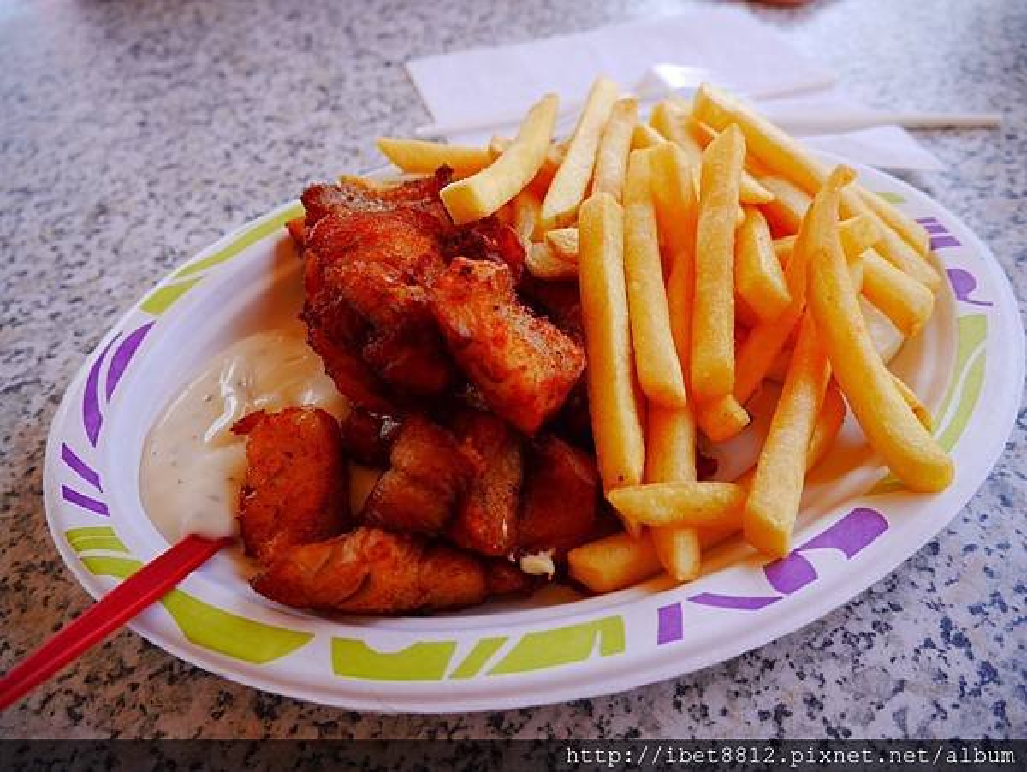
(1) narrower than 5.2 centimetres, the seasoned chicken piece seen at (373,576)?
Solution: yes
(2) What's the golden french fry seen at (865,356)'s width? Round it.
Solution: 1 centimetre
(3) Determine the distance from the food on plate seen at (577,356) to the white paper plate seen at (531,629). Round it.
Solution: 7 centimetres
